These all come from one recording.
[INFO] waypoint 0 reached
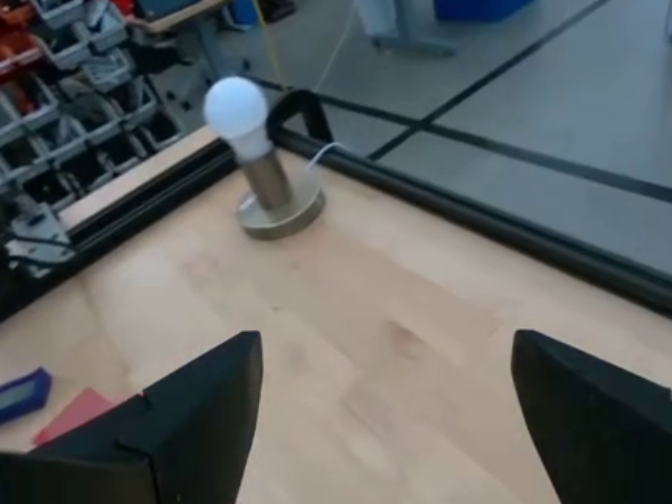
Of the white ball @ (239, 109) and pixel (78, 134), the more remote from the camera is pixel (78, 134).
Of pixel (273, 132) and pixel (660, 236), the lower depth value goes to pixel (273, 132).
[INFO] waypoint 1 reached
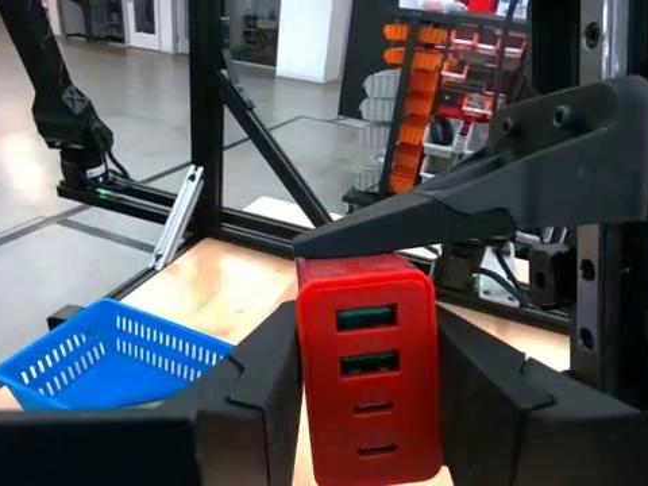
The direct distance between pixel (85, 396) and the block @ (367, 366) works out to 369 millimeters.
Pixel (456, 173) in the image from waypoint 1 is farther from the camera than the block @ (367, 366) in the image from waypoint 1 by 36 millimeters.
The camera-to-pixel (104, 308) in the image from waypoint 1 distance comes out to 401 millimeters.
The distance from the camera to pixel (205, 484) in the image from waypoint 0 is 73 millimeters.
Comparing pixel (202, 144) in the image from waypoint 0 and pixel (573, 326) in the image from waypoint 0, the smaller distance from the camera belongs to pixel (573, 326) in the image from waypoint 0.
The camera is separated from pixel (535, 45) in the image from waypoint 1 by 136 millimeters.
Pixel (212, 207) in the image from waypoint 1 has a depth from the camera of 634 millimeters.
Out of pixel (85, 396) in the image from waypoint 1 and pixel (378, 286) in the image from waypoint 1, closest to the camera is pixel (378, 286) in the image from waypoint 1.
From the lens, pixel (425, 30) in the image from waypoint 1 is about 2127 millimeters away.
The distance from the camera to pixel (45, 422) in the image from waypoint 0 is 423 millimeters.
